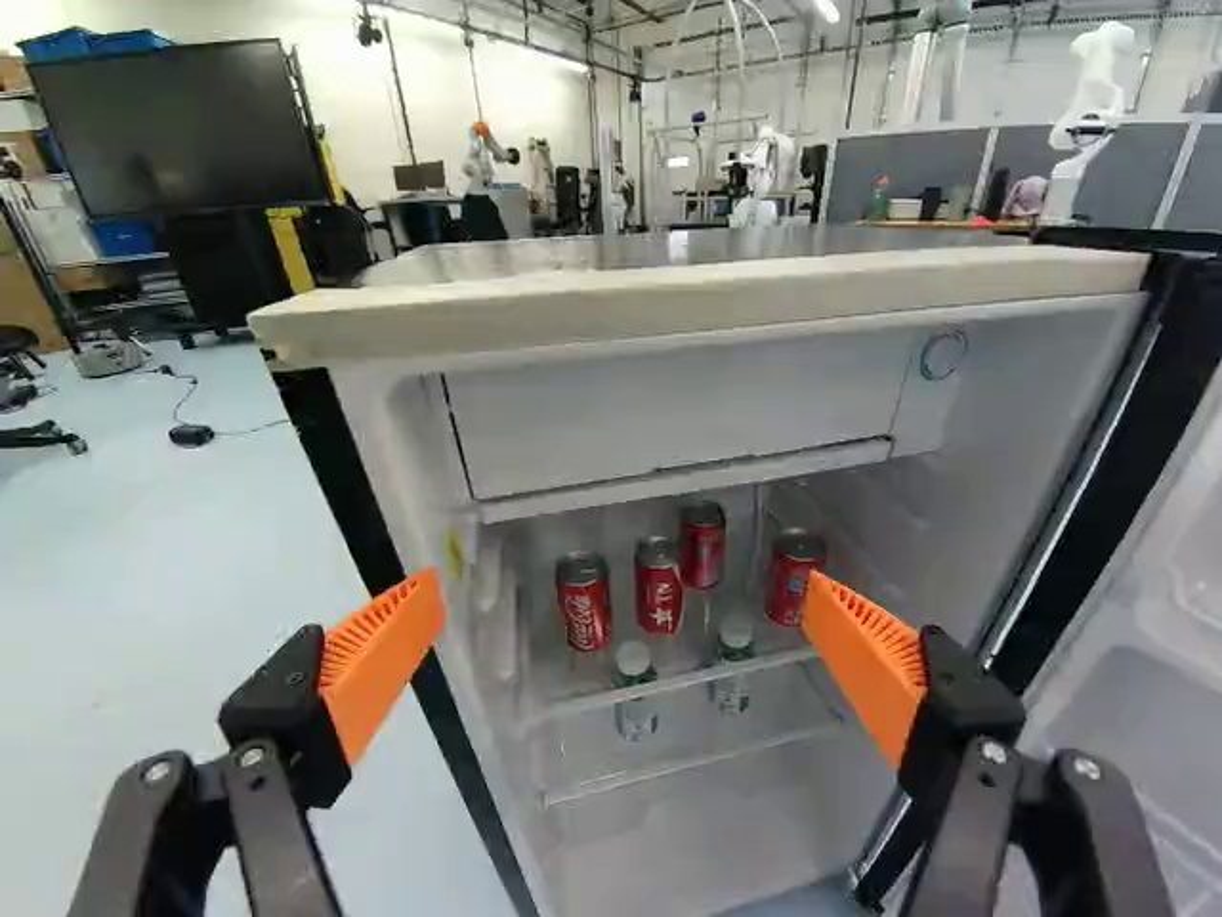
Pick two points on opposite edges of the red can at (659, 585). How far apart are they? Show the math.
Real size: about 11.3 cm
Edges: (659, 535), (659, 633)
Size in the image = 633 - 535 = 98 px
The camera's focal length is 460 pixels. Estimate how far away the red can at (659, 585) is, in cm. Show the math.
Depth = focal length * real size / size in the image = 460 * 11.3 / 98 = 53.0 cm
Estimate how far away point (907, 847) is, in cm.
52.9
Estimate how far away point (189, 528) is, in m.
1.403
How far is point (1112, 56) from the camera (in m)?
1.541
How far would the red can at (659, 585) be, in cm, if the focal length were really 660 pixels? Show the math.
Depth = focal length * real size / size in the image = 660 * 11.3 / 98 = 76.1 cm
